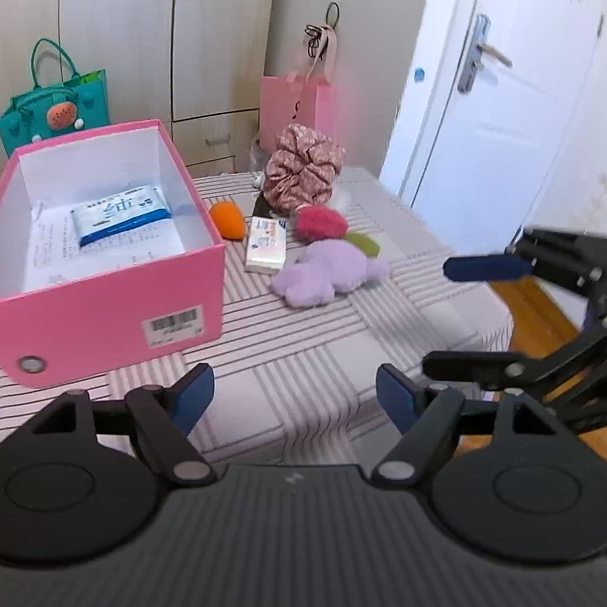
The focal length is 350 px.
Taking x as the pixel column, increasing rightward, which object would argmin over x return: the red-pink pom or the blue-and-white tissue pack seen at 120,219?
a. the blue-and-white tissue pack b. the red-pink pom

a

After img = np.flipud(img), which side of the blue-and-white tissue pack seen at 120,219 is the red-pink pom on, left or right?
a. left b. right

b

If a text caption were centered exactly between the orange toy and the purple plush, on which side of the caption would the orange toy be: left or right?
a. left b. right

a

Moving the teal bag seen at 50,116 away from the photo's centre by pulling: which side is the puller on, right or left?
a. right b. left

b

